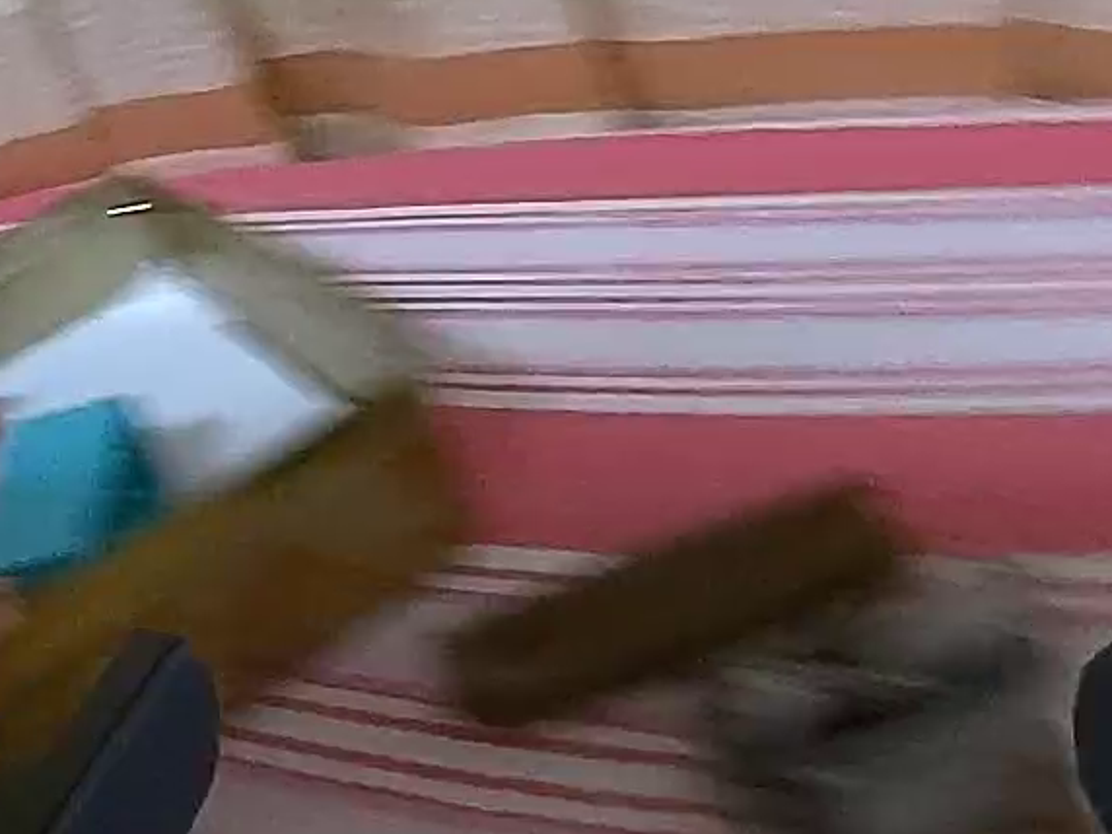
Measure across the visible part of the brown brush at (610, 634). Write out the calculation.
Physical size ≈ 9.5 cm
Opposite edges: (452, 697), (897, 521)
Size in the image = √((897 - 452)² + (697 - 521)²) = 479 px
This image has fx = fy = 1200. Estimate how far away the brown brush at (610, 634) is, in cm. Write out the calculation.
Depth = focal length × physical size / size in the image = 1200 × 9.5 / 479 = 23.8 cm
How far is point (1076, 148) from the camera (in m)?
0.393
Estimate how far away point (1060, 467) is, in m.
0.260
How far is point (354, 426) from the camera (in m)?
0.239
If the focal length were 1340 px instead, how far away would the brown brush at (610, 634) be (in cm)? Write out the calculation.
Depth = focal length × physical size / size in the image = 1340 × 9.5 / 479 = 26.6 cm
